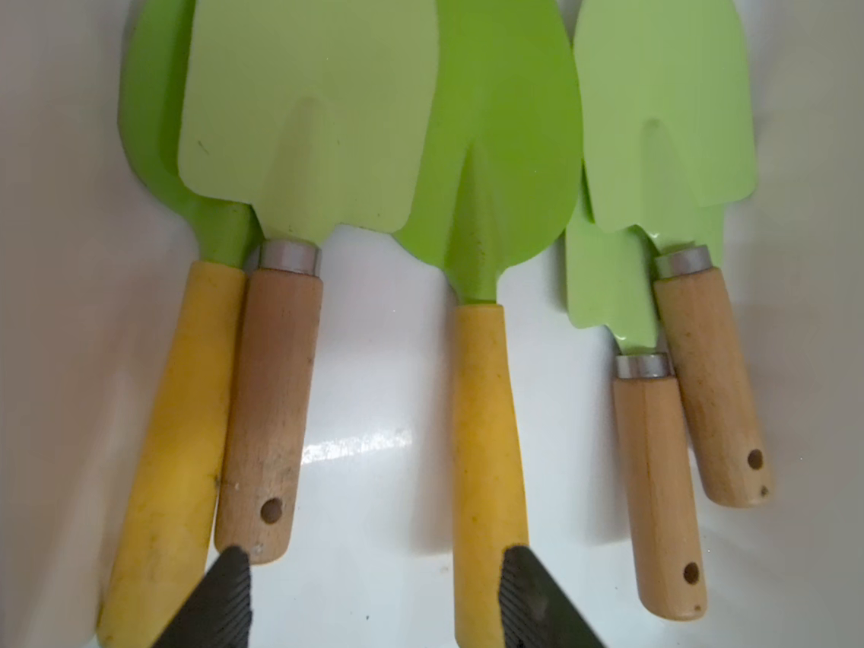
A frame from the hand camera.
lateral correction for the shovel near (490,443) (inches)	right by 1.5
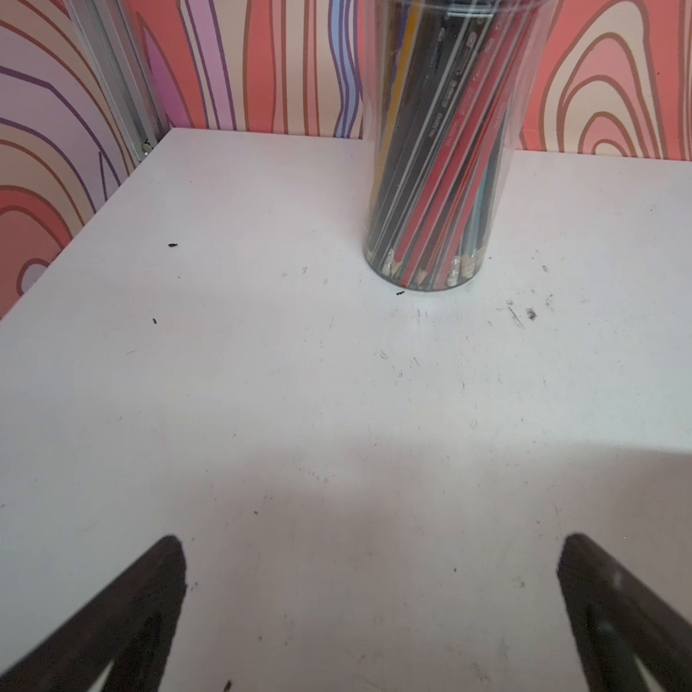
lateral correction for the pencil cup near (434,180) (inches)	right by 1.3
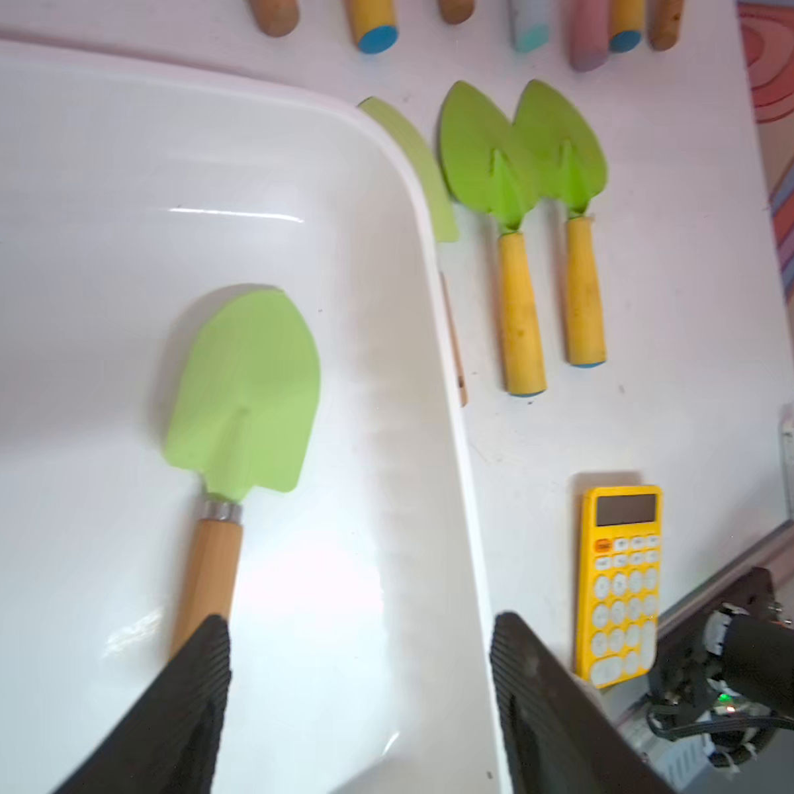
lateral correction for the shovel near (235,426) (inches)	left by 2.4
